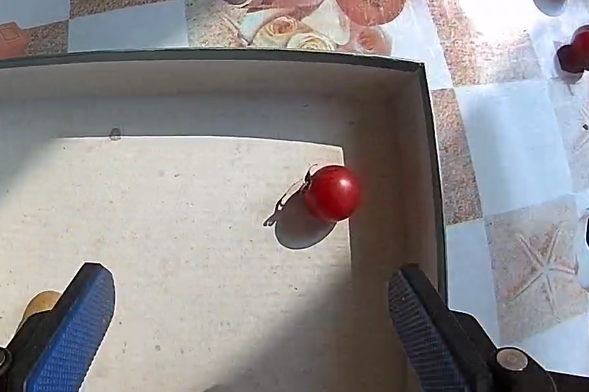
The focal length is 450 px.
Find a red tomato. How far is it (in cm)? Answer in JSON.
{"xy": [331, 192], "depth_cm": 17.1}
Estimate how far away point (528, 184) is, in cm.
19.4
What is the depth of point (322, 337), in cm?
17.5
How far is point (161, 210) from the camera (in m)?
0.19
